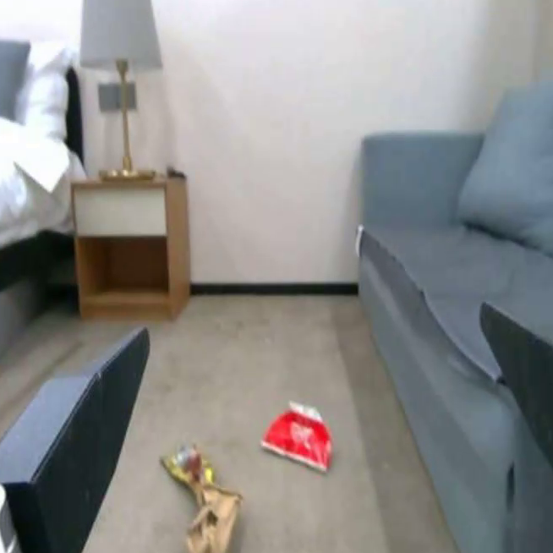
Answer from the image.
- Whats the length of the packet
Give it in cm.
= 15.3
